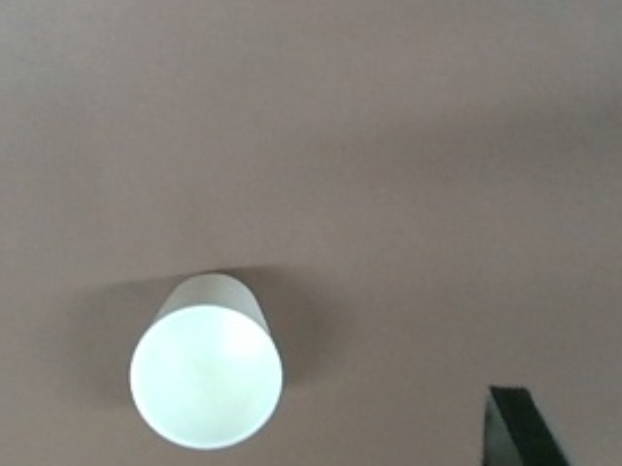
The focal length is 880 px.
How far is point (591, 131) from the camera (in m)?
0.521
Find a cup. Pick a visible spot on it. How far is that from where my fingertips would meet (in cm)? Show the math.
Where the fingertips would meet: pixel (227, 434), depth ≈ 16.4 cm
Cup: pixel (208, 361), depth ≈ 44.4 cm
Forward = object depth - fingertip depth = 44.4 - 16.4 = 28.0 cm
Right of the fingertips ≈ -2.7 cm
Down from the fingertips ≈ 6.9 cm
Total distance = √(forward² + right² + down²) = √(28.0² + (-2.7)² + 6.9²) = 29.0 cm
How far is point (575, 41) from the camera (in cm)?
51.4
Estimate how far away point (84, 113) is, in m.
0.506
